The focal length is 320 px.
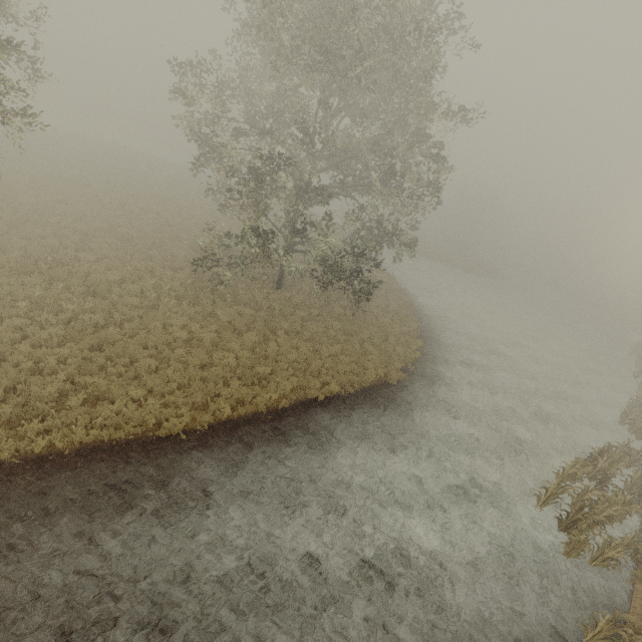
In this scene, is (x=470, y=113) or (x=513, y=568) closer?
(x=513, y=568)

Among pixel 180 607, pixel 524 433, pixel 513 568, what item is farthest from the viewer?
pixel 524 433

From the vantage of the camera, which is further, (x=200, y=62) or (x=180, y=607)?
(x=200, y=62)

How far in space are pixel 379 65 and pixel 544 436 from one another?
65.3 feet

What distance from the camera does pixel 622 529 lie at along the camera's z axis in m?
13.2

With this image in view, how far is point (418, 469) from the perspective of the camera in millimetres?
12320

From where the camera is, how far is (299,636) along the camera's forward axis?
7.04 m

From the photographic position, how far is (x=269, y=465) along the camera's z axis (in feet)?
33.8

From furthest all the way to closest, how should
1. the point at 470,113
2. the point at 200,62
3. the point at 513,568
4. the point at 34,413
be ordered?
the point at 200,62 > the point at 470,113 > the point at 513,568 > the point at 34,413

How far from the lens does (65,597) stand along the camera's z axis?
6387 mm

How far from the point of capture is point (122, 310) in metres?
13.8

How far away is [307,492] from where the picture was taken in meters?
10.0

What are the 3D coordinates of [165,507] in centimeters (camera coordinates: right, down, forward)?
(-405, 483, 833)

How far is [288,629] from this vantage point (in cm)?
709

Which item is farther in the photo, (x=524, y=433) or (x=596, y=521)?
(x=524, y=433)

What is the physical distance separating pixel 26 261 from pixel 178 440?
11.8m

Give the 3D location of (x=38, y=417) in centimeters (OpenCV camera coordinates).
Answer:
(-800, 274, 909)

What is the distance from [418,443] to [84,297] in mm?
15201

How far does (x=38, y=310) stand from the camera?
1242cm
